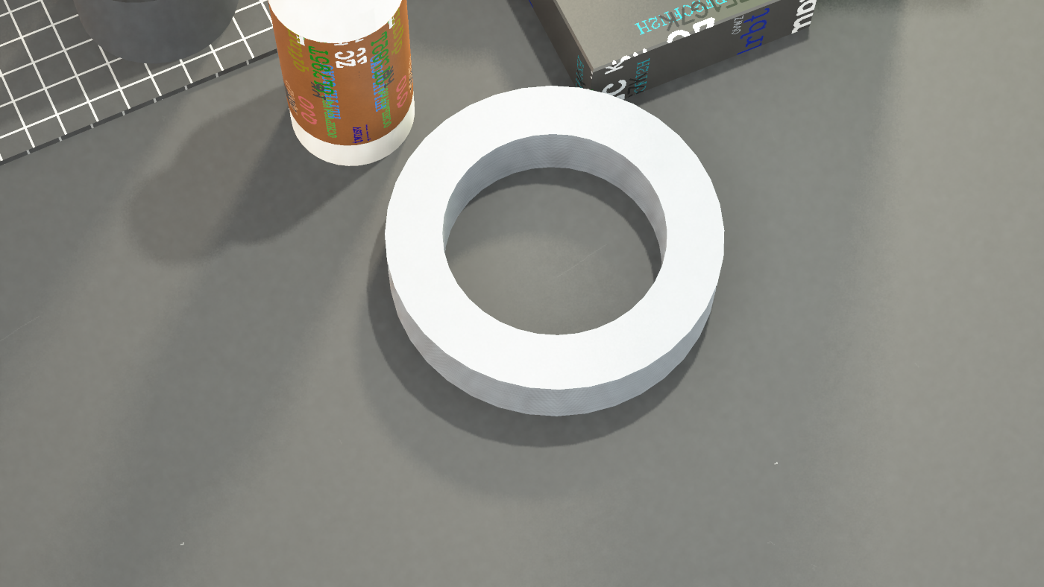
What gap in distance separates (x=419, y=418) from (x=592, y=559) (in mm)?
75

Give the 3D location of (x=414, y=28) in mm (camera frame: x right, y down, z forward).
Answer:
(-40, -98, 717)

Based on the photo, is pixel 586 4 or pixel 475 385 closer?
pixel 475 385

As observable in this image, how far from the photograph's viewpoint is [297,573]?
62.9 cm

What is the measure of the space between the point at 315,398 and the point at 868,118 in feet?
0.735

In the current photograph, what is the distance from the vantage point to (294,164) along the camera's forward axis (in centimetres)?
69.2

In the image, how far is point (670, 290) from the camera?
25.45 inches

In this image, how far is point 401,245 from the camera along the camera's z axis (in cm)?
65.2

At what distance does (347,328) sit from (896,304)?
19.0 cm

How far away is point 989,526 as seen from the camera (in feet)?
2.095

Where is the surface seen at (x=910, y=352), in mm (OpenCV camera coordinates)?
(133, 20, 664)

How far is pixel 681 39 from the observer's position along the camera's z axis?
68.4 centimetres

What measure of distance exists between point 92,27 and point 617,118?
19.2 centimetres

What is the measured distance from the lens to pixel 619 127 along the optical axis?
67.3 cm

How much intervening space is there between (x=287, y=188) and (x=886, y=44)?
22.6 cm

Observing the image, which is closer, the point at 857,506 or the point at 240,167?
the point at 857,506

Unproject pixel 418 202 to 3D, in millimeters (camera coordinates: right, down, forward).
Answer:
(-35, -31, 659)

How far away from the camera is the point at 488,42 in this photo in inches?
28.14

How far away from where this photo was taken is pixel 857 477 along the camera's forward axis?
0.645 meters

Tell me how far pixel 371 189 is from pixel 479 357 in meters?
0.088
